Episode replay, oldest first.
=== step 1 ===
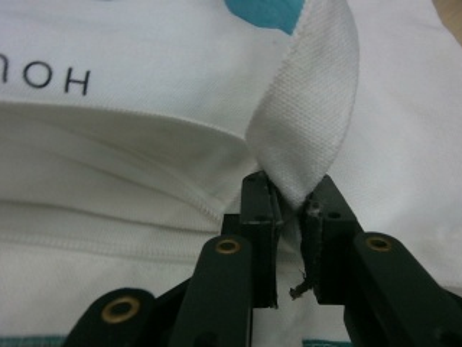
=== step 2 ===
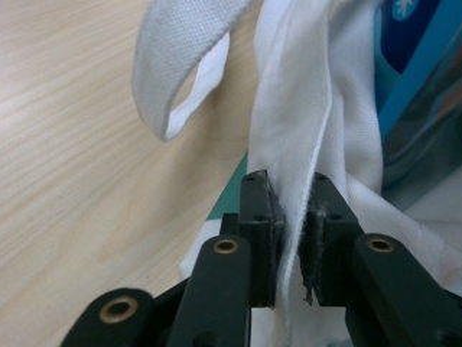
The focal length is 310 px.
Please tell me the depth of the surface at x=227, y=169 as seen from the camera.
18.2 cm

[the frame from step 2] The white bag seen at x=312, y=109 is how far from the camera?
8.8 cm

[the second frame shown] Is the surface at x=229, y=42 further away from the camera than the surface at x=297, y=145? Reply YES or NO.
YES

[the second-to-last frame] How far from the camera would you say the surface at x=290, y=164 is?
8.9 cm

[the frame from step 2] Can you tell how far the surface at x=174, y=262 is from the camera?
15.3 cm

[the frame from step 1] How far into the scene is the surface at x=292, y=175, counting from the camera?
9.0 cm

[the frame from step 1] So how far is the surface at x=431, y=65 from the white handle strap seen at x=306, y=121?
17.4 cm

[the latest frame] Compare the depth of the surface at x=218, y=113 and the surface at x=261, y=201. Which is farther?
the surface at x=218, y=113

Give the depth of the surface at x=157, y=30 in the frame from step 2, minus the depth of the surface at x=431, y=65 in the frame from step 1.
-10.1 cm

